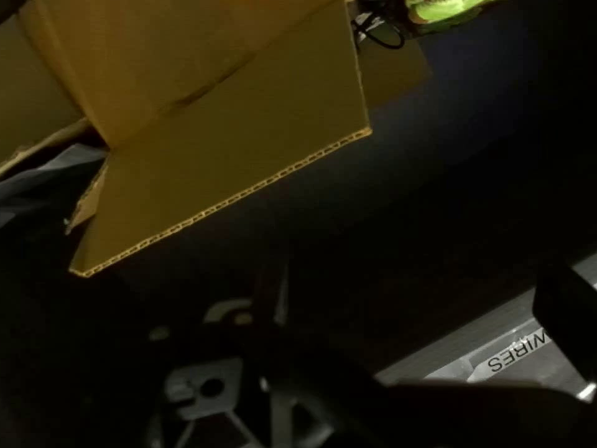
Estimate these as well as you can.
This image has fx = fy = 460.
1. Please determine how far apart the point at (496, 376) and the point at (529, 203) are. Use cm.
18.1 centimetres
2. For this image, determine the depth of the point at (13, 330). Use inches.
19.0 inches
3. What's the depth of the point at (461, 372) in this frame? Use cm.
38.7 centimetres
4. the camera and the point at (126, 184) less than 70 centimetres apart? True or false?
true
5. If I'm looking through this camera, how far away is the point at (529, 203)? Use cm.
45.7 centimetres
